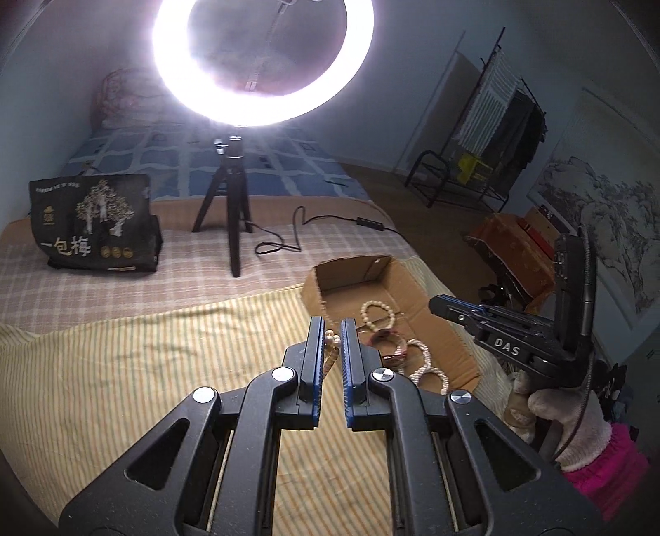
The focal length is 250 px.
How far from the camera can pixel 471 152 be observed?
185.6 centimetres

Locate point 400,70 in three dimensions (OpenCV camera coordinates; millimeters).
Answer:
(514, -1392, 1438)

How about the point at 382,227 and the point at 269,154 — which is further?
the point at 269,154

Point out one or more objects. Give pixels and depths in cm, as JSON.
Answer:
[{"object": "striped bed cover", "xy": [124, 371], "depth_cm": 19.8}]

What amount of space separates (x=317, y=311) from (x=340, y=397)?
0.114 m

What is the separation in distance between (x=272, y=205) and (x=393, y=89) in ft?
5.437

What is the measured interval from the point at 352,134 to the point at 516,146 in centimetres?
143.9

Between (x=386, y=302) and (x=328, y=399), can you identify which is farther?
(x=386, y=302)

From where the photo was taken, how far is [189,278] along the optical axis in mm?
330

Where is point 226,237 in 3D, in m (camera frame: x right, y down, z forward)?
(-0.182, -0.040, 0.420)

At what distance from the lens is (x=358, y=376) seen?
0.078 meters

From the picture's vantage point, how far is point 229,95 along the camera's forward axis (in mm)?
231

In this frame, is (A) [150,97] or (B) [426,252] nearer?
(A) [150,97]

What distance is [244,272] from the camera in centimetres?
37.9

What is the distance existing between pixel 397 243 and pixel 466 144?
1.672m

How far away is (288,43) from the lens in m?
0.209

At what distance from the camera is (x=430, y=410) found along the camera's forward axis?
0.062m

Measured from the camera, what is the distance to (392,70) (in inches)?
56.23
